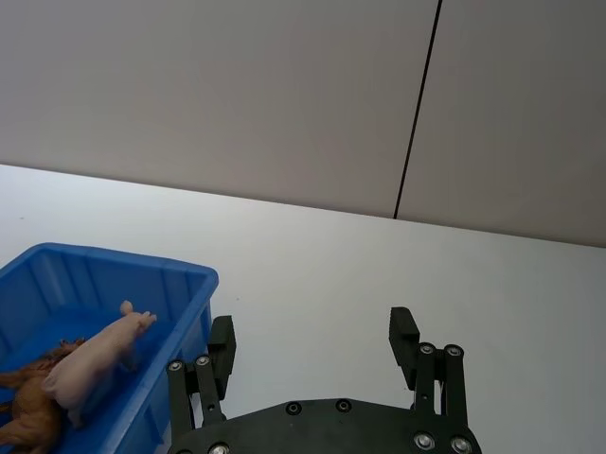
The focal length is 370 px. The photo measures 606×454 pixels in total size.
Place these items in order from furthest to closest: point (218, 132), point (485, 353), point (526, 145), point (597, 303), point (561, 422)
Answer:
point (218, 132)
point (526, 145)
point (597, 303)
point (485, 353)
point (561, 422)

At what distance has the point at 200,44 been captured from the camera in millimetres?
479

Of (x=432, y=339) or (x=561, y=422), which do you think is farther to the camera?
(x=432, y=339)

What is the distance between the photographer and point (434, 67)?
0.443 metres

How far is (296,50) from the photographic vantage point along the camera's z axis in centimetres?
46.1

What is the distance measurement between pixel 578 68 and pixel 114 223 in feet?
1.940

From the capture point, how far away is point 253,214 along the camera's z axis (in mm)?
538

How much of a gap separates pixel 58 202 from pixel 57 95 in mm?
164

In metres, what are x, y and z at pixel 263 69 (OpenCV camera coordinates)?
(-0.048, -0.205, 0.481)

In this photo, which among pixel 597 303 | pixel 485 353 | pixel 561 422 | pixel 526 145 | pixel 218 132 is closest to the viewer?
pixel 561 422

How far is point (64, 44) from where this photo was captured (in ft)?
1.664

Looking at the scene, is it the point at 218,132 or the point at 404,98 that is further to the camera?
the point at 218,132

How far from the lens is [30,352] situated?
32.2cm

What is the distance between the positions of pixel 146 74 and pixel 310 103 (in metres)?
0.231

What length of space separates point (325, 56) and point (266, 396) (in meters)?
0.388

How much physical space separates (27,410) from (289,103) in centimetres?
41.7

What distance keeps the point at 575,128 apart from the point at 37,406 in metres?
0.598

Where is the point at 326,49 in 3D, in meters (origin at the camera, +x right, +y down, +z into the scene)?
(0.031, -0.218, 0.454)

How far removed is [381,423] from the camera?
0.106 m

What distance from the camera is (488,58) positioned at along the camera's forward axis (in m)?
0.425

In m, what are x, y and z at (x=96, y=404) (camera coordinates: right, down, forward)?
(-0.160, 0.138, 0.287)

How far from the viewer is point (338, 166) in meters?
0.533

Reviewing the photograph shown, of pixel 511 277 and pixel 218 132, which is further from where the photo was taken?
pixel 218 132
